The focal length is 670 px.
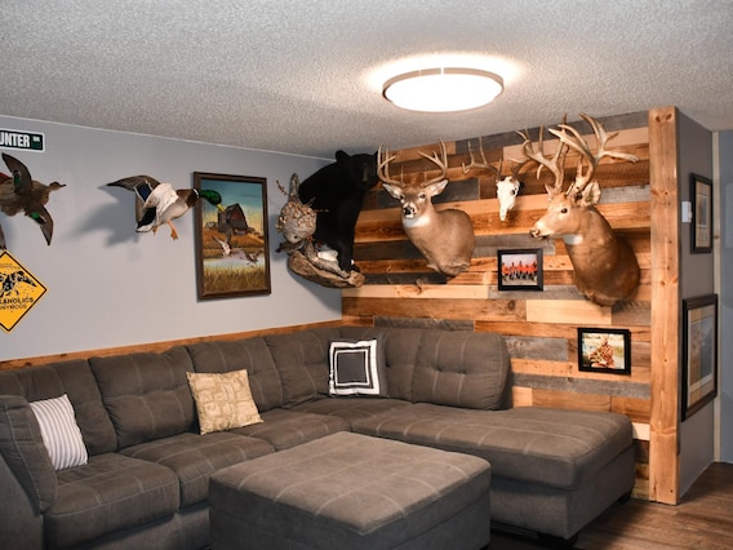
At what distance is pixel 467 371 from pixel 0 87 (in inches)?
122

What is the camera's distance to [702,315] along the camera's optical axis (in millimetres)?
4183

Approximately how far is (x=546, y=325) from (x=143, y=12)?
10.3 ft

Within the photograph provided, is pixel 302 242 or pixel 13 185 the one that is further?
pixel 302 242

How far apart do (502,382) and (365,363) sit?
0.97 meters

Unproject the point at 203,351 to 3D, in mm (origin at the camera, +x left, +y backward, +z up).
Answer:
(1020, -4174, -480)

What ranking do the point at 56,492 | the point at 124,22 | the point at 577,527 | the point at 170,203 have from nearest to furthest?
the point at 124,22, the point at 56,492, the point at 577,527, the point at 170,203

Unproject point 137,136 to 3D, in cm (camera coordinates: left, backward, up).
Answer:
(142, -415, 86)

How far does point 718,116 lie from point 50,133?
3.92 m

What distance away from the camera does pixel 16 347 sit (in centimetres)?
360

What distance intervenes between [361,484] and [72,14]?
2.07m

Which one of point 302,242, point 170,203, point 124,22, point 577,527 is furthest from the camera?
point 302,242

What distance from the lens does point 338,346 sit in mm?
4810

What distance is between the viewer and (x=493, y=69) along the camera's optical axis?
2.95 m

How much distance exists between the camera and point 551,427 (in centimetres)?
364

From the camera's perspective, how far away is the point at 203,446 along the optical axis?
3550 millimetres

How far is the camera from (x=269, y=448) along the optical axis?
3.62 meters

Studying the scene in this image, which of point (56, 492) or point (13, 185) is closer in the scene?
point (56, 492)

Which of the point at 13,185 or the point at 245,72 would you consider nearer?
the point at 245,72

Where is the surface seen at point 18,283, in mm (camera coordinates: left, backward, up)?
(1873, -3603, -45)

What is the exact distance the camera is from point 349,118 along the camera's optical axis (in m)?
3.91

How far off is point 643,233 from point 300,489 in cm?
251

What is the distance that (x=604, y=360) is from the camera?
4.11 m
